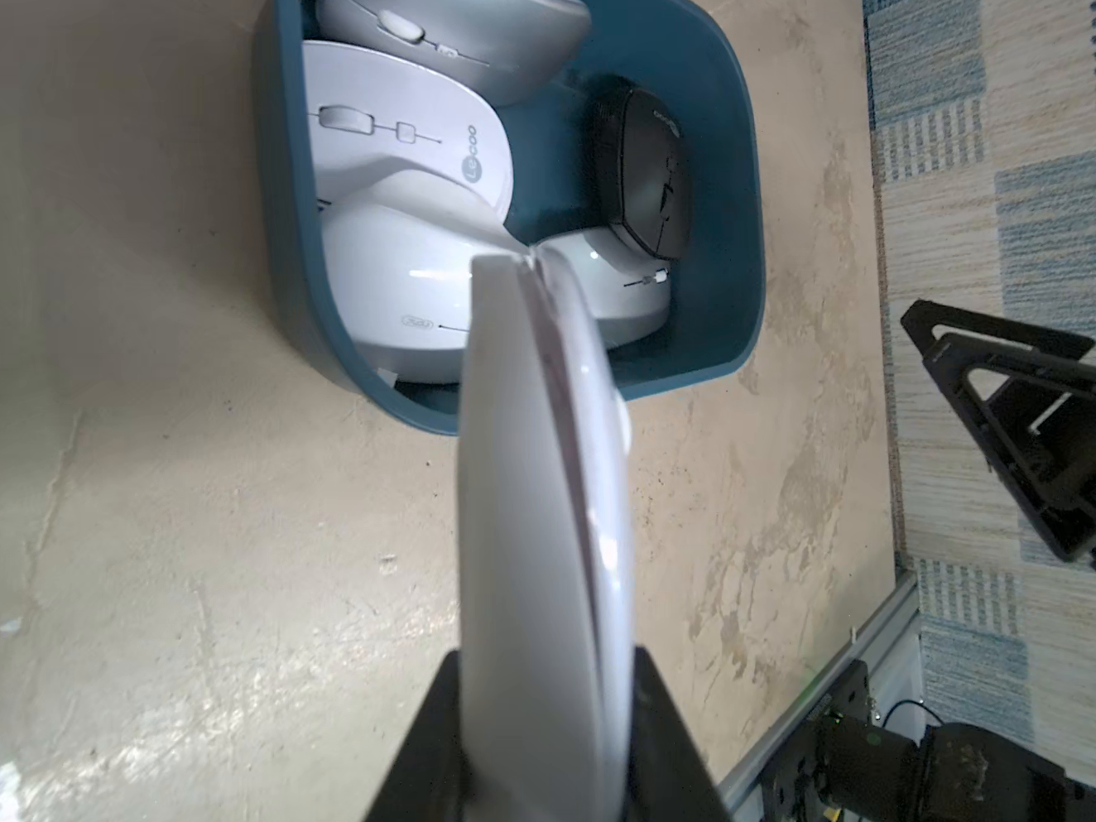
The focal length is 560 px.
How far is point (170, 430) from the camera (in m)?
0.17
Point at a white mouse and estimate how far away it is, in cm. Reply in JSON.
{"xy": [622, 278], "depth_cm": 27.3}
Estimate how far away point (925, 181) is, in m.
0.68
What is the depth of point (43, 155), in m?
0.15
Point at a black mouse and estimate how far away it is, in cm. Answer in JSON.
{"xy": [638, 147], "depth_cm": 26.9}
